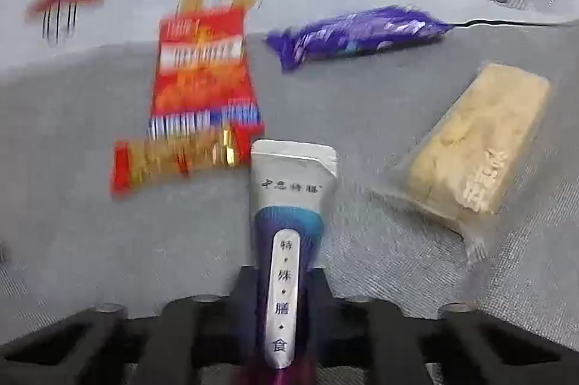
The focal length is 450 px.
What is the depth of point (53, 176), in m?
0.22
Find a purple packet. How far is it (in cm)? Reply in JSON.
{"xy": [379, 28], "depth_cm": 27.1}
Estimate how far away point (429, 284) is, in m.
0.16
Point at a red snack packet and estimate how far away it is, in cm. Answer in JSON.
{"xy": [202, 85], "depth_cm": 25.6}
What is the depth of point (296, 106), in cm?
24.9
